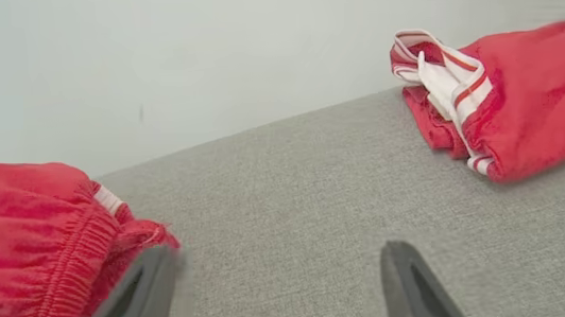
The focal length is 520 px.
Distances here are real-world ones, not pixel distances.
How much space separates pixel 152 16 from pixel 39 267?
0.425 m

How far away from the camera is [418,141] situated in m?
0.339

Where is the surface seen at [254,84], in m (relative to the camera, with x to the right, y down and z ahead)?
(-0.031, -0.084, 0.624)

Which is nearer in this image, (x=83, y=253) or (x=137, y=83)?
(x=83, y=253)

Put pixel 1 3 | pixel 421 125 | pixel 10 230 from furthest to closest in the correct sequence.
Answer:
1. pixel 1 3
2. pixel 421 125
3. pixel 10 230

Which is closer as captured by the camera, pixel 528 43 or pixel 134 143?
pixel 528 43

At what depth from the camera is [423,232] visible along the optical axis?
0.828 feet

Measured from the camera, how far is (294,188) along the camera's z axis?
1.061ft

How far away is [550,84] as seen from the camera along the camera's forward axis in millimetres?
302

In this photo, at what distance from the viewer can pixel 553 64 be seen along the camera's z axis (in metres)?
0.322

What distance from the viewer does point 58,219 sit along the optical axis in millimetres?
230

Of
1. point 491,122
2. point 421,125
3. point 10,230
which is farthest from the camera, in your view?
point 421,125

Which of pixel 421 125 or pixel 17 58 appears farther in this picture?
pixel 17 58

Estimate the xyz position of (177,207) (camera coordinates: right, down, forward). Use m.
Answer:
(-0.067, 0.032, 0.340)

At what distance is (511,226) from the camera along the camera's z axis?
9.52 inches

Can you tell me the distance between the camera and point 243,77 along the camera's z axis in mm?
620

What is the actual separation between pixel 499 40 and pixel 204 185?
0.224 meters

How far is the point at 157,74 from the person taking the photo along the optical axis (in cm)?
61.2

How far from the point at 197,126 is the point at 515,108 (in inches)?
16.49

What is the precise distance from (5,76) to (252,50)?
0.898 ft

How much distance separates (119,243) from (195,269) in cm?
4.3

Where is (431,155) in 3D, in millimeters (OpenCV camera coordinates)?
(91, -2, 317)

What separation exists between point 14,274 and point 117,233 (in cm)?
5.1
